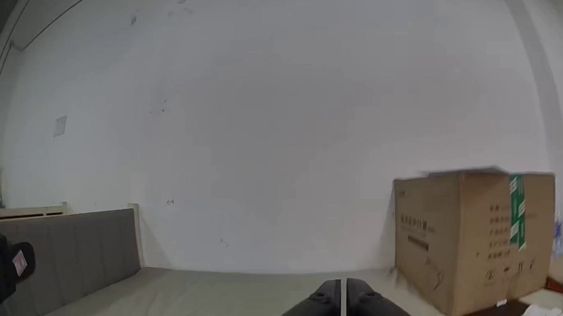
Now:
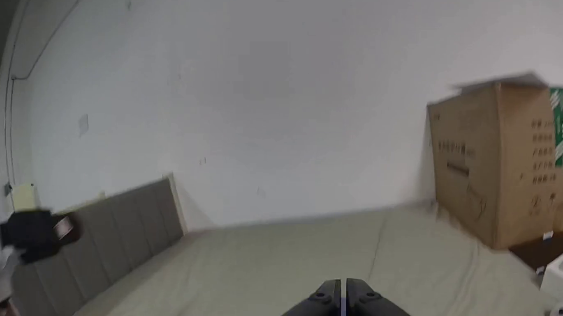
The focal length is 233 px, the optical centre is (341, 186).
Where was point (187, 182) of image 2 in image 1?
[151, 218]
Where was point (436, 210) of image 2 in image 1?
[395, 277]
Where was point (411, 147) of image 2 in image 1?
[375, 217]
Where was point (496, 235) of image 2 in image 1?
[452, 304]
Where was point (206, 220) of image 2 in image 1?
[165, 260]
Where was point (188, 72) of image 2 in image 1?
[174, 106]
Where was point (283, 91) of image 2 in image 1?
[261, 147]
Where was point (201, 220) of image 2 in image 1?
[160, 258]
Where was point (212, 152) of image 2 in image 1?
[182, 193]
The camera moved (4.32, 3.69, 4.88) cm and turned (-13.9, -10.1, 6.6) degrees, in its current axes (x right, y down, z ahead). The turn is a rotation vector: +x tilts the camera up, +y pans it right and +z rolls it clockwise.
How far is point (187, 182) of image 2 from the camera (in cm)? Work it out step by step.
In image 1: (151, 218)
Lens distortion: too large to triangulate
Depth by eye ≈ 121.4 cm
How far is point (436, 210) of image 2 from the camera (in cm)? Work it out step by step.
In image 1: (395, 277)
Lens distortion: too large to triangulate
Depth by eye ≈ 101.8 cm
